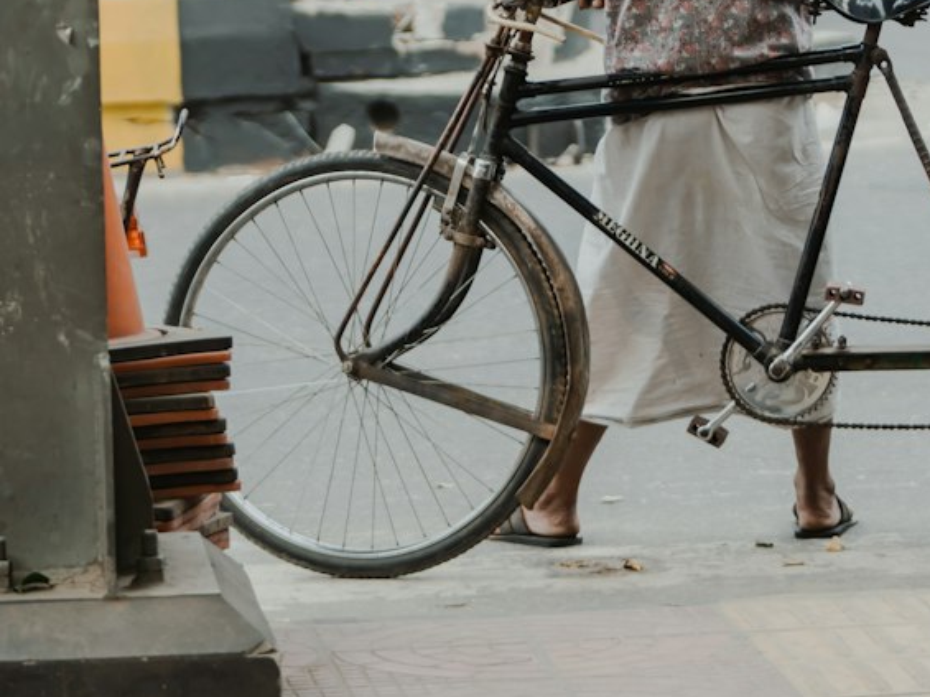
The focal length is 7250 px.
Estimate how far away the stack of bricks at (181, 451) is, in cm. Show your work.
Edge pixels: (169, 327), (179, 530)
True size ~ 30.3 cm
Apparent size = sqrt((179 - 169)**2 + (530 - 327)**2) = 203 px
Depth = focal length * true size / apparent size = 7250 * 30.3 / 203 = 1082.1 cm
